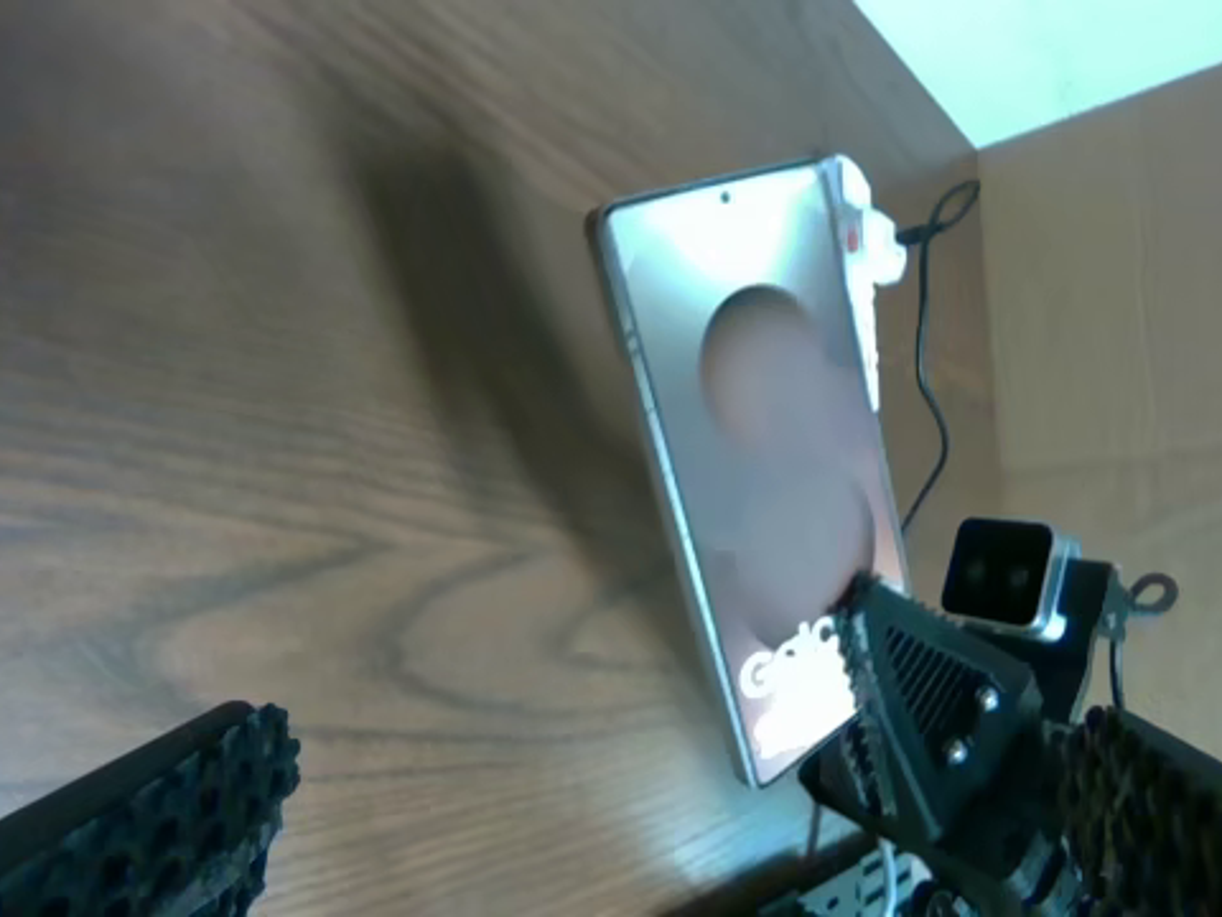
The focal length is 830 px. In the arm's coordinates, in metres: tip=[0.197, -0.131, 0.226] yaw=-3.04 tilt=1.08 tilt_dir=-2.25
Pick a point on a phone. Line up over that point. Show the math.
Phone: at (739, 255)
Spot straight below the gripper: (16, 678)
Gap right in the image ≈ 0.088 m
Gap up in the image ≈ 0.111 m
Image right, in the arm's axes = (cos(yaw), sin(yaw)) = (cos(-3.04), sin(-3.04)) = (-0.995, -0.101)
Image up, in the arm's axes = (-sin(yaw), cos(yaw)) = (0.101, -0.995)
Move = gap right * image right + gap up * image up = 0.088 * (-0.995, -0.101) + 0.111 * (0.101, -0.995) = (-0.076, -0.119) m
New position = tip + move = (0.197, -0.131) + (-0.076, -0.119) = (0.121, -0.250) m
Length of the move = sqrt((-0.076)^2 + (-0.119)^2) = 0.141 m
Lined up before the move (within 0.02 m)? 0.141 >= 0.02, so no
